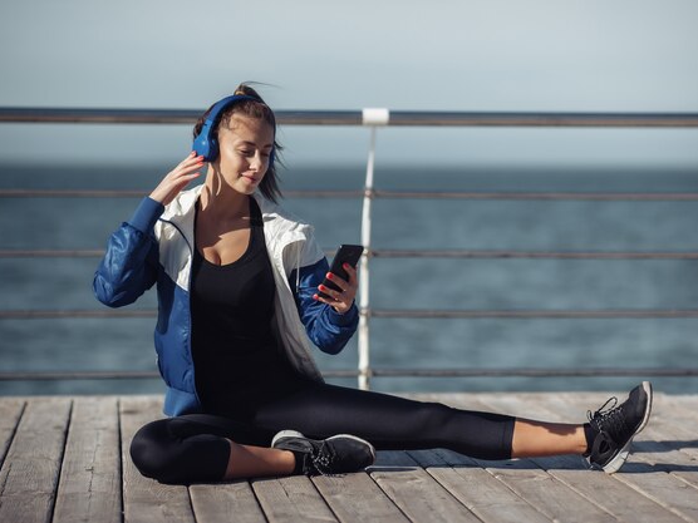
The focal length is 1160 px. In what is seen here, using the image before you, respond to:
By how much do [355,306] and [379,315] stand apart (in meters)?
1.17

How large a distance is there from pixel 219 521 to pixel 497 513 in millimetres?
750

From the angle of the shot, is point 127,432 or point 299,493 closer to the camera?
point 299,493

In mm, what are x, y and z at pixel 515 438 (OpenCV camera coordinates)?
(513, 546, 3565)

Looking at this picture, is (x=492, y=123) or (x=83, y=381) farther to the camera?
(x=83, y=381)

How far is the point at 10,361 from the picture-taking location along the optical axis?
27.3 meters

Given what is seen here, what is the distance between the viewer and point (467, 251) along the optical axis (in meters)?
4.51

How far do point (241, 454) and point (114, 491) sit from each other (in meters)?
0.38

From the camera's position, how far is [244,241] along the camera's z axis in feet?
11.8

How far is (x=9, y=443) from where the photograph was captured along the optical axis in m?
3.95

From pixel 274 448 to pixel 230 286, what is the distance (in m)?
0.51

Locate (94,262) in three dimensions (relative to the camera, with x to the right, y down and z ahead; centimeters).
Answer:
(-795, 4, 3637)

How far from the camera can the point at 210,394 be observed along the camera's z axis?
3.57m

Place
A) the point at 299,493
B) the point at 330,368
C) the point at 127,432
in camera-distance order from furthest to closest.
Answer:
the point at 330,368 > the point at 127,432 > the point at 299,493

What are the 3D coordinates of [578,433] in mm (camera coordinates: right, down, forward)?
(710, 533, 3581)

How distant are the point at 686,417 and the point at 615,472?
101 cm

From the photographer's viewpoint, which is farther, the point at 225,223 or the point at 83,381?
the point at 83,381

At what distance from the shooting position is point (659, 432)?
4.25m

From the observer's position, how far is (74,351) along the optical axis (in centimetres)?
2748

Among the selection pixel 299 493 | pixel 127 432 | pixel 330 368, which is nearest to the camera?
pixel 299 493

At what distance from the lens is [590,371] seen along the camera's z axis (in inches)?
185

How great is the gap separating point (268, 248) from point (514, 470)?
1.04 m

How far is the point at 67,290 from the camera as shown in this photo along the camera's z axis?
37360 mm
